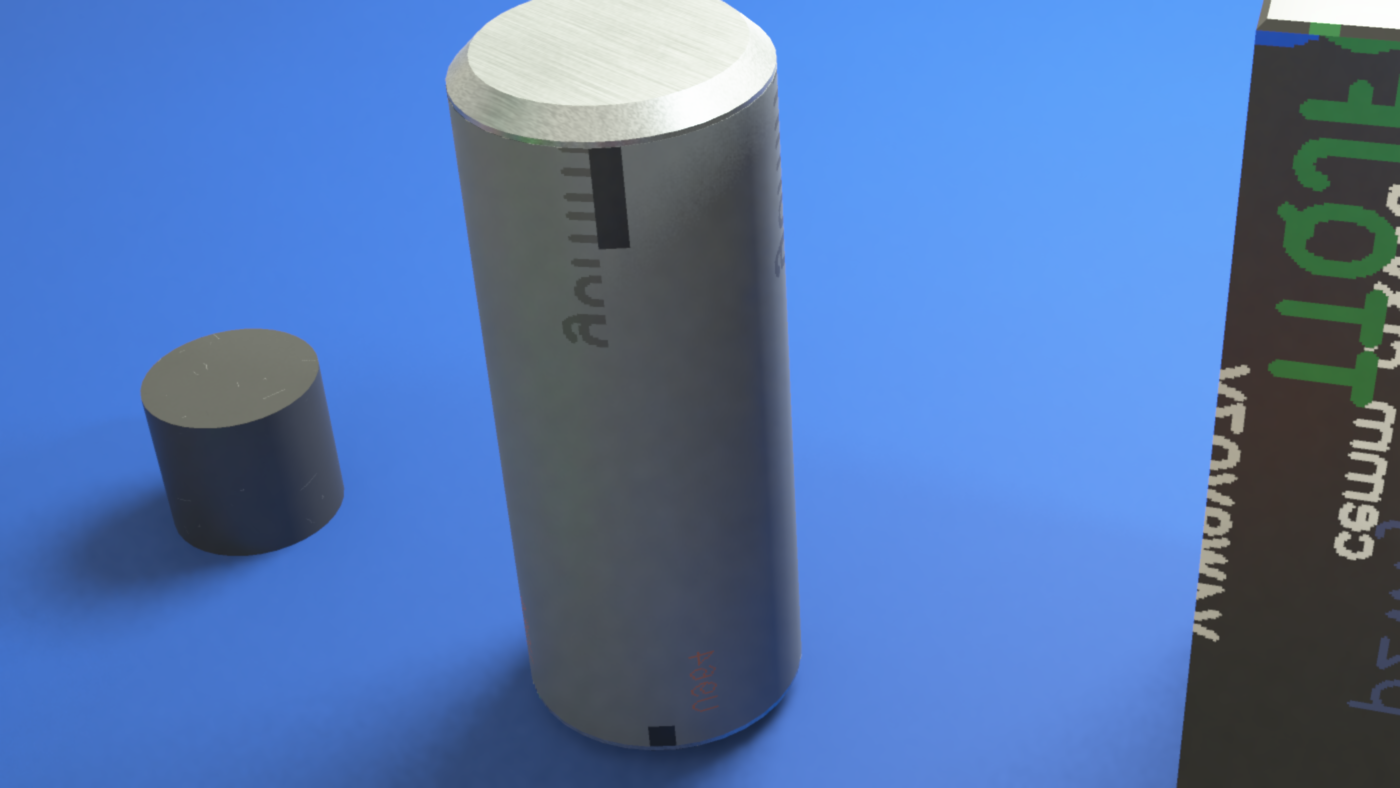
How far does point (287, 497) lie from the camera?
0.427 metres

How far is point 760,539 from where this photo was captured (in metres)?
0.353

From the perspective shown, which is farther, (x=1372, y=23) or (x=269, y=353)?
(x=269, y=353)

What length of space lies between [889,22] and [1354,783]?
45.1 cm

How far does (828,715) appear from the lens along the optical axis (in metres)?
0.381

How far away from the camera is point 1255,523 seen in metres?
0.199

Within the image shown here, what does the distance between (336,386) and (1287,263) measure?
0.333 m

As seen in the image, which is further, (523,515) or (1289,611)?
(523,515)

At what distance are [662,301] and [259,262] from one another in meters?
0.247

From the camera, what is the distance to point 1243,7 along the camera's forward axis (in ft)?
2.065

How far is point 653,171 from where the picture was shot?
0.303 meters

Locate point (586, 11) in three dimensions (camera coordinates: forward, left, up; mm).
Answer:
(328, 19, 63)

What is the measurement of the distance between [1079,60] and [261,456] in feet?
0.986

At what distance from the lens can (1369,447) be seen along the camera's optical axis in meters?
0.190

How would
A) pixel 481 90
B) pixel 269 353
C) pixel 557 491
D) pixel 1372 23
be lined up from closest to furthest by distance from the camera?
pixel 1372 23
pixel 481 90
pixel 557 491
pixel 269 353

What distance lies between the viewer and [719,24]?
321 millimetres

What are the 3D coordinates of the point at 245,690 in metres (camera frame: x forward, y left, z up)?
(0.397, 0.090, -0.059)

